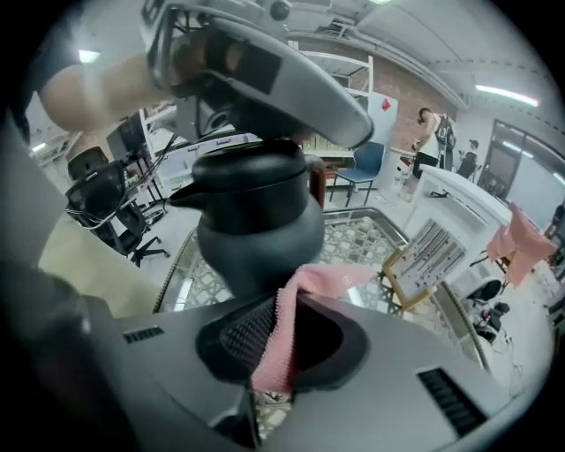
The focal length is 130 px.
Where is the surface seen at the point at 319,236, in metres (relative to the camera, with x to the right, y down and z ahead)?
(0.029, 0.008, 0.111)

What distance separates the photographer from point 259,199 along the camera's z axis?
7.6cm

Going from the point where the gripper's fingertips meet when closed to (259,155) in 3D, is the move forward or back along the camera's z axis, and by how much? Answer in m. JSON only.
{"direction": "back", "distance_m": 0.036}

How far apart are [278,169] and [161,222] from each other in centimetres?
250.2

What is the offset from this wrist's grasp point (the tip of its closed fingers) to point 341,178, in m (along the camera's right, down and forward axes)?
(0.860, -0.790, 1.790)

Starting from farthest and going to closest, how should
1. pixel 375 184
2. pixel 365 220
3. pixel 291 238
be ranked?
pixel 375 184 > pixel 365 220 > pixel 291 238

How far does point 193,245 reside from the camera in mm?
328

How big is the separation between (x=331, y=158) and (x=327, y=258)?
233.3 cm

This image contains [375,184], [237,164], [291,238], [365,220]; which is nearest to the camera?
[237,164]

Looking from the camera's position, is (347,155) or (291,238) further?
(347,155)

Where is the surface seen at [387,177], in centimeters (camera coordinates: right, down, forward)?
(187.9, -92.3, 203.9)

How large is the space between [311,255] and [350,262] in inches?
8.48

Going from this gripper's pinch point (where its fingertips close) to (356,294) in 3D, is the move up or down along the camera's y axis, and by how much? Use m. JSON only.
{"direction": "down", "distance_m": 0.074}

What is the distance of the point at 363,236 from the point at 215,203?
1.186 feet

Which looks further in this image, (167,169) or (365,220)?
(167,169)

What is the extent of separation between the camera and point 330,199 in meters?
1.803

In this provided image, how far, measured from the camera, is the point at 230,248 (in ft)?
0.278

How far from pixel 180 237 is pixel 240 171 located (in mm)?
1818

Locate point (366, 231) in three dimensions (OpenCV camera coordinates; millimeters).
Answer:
(229, 14, 343)

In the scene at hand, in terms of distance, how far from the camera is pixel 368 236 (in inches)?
12.96

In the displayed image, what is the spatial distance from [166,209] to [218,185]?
112.57 inches

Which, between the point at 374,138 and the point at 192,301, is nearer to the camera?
the point at 192,301

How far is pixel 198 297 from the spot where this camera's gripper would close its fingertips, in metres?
0.224

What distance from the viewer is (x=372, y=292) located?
0.214m

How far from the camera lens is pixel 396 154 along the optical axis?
1779mm

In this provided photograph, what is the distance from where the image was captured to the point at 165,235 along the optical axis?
1422mm

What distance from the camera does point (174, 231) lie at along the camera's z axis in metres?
1.463
